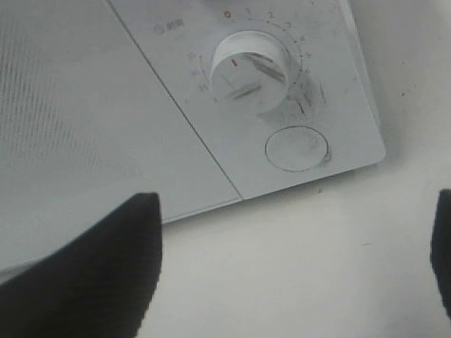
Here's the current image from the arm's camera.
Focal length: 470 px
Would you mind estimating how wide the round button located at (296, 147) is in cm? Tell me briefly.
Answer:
The round button located at (296, 147): about 3.6 cm.
